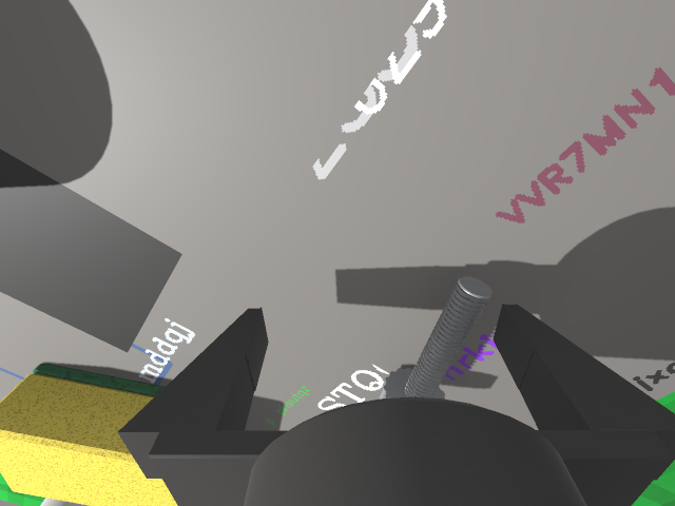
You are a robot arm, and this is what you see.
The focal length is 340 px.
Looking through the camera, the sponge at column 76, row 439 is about 15.0 cm away.
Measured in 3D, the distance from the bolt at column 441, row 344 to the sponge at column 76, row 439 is 16.4 cm.
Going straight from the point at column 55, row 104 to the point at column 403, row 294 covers 13.7 cm.
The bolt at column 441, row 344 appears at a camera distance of 12.3 cm.
